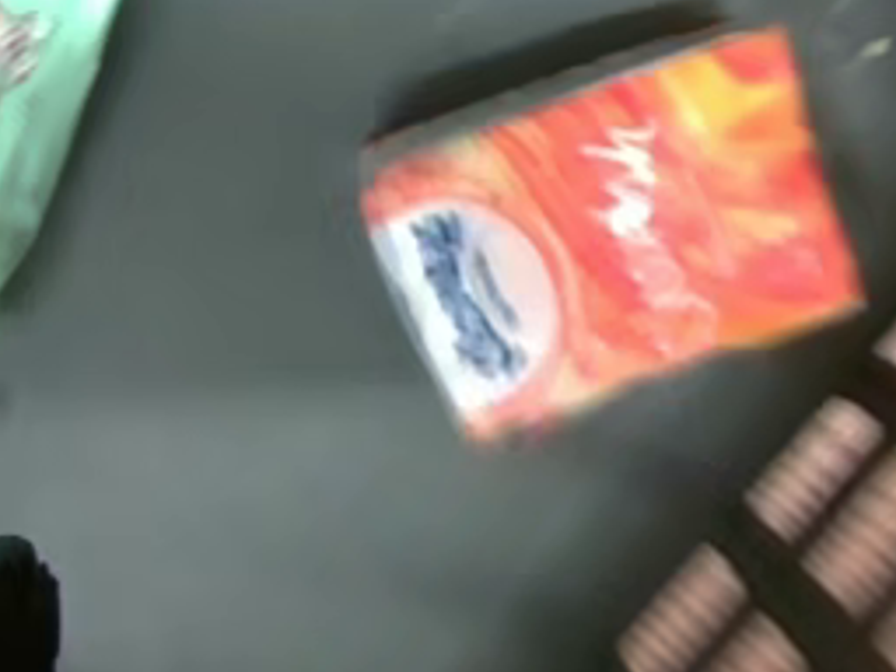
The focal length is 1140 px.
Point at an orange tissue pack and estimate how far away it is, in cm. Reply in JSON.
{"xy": [607, 236], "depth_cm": 18.5}
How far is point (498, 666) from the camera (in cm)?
22.0
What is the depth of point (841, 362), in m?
0.211
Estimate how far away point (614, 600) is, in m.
0.217
